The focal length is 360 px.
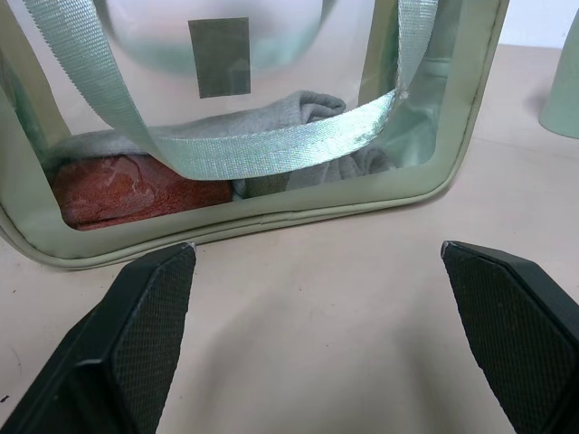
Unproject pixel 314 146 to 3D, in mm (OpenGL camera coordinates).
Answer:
(14, 35, -177)

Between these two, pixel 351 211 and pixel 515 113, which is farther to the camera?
pixel 515 113

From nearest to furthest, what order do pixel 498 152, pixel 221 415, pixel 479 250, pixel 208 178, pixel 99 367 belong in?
pixel 99 367, pixel 479 250, pixel 221 415, pixel 208 178, pixel 498 152

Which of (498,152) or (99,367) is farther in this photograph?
(498,152)

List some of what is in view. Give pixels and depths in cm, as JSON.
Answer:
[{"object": "webbing strap", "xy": [270, 144], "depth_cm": 17.3}]

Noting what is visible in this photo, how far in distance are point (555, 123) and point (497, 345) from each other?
0.284 meters

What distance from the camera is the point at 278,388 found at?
0.126 m

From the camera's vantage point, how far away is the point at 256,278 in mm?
168

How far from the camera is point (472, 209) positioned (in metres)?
0.201

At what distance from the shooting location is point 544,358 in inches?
2.47

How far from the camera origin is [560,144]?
263 mm

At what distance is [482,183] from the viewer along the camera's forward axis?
22.1 centimetres

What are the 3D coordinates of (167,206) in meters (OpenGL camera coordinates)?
(-0.061, 0.005, -0.184)

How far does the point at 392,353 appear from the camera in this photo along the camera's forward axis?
0.134 m

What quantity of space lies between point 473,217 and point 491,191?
1.25 inches

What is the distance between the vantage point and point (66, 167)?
6.74 inches

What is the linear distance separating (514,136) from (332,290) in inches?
8.48

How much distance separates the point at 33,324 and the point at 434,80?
224 millimetres
